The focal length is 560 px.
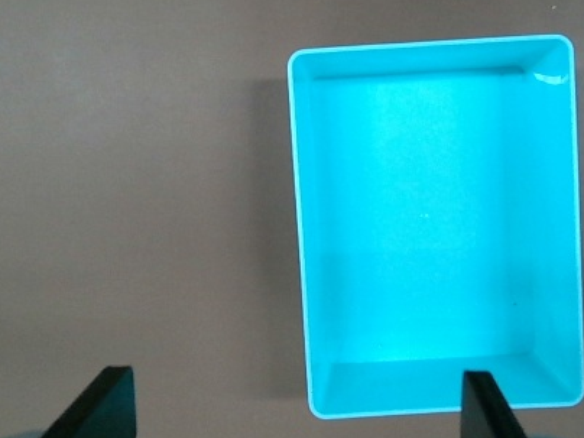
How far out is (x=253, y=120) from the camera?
57.1 cm

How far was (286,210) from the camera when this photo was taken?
578mm

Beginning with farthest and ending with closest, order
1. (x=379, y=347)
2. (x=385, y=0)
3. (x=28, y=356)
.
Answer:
(x=28, y=356) → (x=379, y=347) → (x=385, y=0)

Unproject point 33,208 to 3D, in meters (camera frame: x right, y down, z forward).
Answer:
(-0.268, -0.011, 0.606)

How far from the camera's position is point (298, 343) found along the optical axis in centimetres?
59.4

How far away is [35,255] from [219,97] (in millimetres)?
255

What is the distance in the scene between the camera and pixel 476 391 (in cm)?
13.4

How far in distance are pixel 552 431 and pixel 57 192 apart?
575mm

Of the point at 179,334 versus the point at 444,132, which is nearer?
the point at 444,132

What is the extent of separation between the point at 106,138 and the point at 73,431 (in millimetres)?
503

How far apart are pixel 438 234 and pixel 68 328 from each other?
15.74 inches

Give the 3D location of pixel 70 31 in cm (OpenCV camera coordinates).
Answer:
(-22.6, -19.3, 57.9)

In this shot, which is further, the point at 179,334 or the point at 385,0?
the point at 179,334

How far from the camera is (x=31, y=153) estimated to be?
1.966 feet

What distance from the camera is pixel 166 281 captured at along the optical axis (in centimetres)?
60.1

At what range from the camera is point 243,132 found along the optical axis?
0.573 m

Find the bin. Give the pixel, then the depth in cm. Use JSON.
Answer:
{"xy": [438, 223], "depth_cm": 56.1}

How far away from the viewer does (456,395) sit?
19.63 inches
